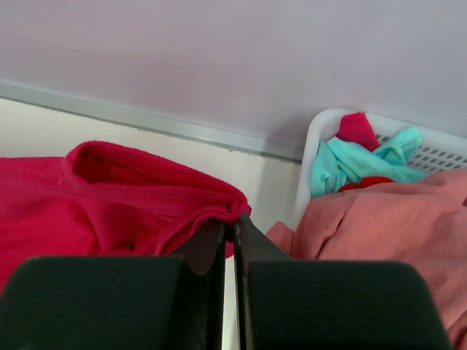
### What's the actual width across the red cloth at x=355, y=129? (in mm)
31 millimeters

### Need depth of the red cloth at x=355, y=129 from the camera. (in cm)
31.1 centimeters

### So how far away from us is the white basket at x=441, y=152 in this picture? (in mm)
336 millimeters

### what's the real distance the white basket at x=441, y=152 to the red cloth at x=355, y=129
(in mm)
119 millimeters

